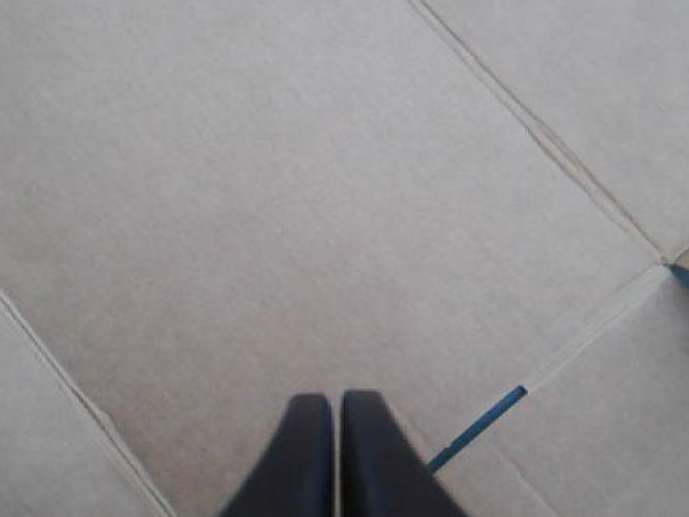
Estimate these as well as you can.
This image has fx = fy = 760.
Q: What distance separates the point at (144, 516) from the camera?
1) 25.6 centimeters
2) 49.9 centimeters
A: 1) 25.6 centimeters
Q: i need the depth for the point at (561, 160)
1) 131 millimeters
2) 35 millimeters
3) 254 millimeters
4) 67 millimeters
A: 3) 254 millimeters
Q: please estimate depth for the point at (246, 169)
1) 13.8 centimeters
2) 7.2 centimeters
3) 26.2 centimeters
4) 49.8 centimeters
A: 3) 26.2 centimeters
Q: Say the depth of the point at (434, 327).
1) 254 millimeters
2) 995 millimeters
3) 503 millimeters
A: 1) 254 millimeters
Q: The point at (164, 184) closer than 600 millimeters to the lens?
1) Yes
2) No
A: 1) Yes
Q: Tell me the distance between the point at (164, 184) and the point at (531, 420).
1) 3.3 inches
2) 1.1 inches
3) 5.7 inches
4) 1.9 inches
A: 3) 5.7 inches
